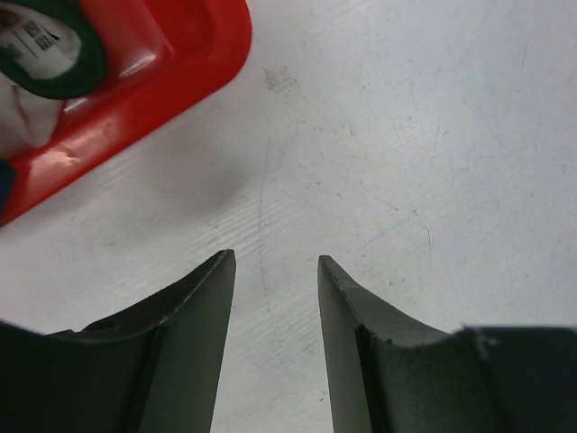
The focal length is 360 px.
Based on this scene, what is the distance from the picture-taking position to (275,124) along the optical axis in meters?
0.209

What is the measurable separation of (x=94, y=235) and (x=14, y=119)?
0.222ft

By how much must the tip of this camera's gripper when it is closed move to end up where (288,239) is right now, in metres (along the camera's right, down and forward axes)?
(0.006, -0.005, 0.083)

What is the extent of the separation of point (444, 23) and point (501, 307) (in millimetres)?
245

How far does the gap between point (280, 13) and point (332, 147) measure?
0.265ft

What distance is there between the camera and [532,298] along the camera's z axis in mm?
330

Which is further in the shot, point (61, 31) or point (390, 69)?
point (390, 69)

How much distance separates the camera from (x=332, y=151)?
8.87 inches

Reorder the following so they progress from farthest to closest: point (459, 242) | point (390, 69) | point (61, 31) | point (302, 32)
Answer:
1. point (459, 242)
2. point (390, 69)
3. point (302, 32)
4. point (61, 31)

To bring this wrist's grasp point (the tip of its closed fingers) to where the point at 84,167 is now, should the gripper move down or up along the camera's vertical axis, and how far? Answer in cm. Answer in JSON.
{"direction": "up", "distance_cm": 3.4}

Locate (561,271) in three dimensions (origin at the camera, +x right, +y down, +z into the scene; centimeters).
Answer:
(26.1, 4.9, 33.3)

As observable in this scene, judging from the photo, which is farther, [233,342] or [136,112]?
[233,342]

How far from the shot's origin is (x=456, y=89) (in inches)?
9.52

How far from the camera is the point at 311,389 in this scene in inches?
10.81

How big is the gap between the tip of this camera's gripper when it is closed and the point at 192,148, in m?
0.089

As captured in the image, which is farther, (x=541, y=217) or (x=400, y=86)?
(x=541, y=217)

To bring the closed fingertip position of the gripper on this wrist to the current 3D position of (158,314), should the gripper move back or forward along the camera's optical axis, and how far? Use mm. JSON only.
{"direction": "back", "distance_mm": 67}

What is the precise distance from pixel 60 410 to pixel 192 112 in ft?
0.562

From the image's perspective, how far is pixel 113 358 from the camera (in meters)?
0.050

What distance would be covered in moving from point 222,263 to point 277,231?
0.103 m

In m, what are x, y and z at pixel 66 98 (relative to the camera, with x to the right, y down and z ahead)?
(-0.092, -0.051, 0.147)

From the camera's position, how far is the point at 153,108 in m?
0.117

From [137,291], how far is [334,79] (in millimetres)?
174

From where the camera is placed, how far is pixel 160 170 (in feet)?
0.643

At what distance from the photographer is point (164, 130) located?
19.1 centimetres

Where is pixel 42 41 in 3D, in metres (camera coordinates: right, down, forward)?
(-0.105, -0.077, 0.150)

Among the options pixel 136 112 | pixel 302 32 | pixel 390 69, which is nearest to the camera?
pixel 136 112
